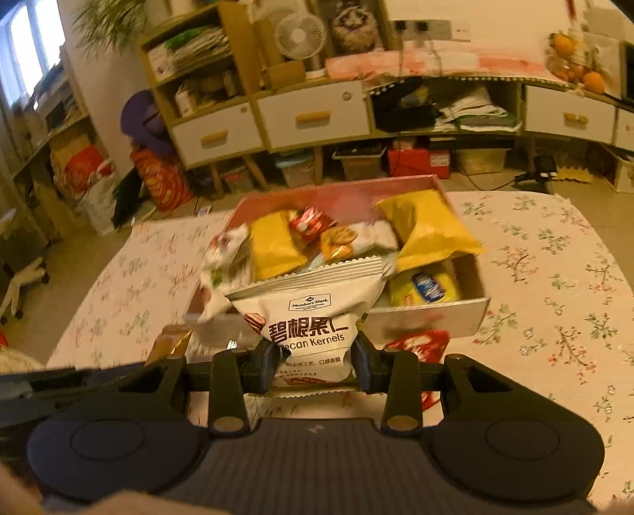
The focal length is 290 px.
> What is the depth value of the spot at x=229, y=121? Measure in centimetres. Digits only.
95.2
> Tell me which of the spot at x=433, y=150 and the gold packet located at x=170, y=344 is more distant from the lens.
spot at x=433, y=150
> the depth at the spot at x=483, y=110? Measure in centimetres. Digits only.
76.5
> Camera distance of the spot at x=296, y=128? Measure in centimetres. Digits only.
94.2
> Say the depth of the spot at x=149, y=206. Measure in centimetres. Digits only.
143.8
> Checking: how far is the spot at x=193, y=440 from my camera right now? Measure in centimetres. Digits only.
4.8
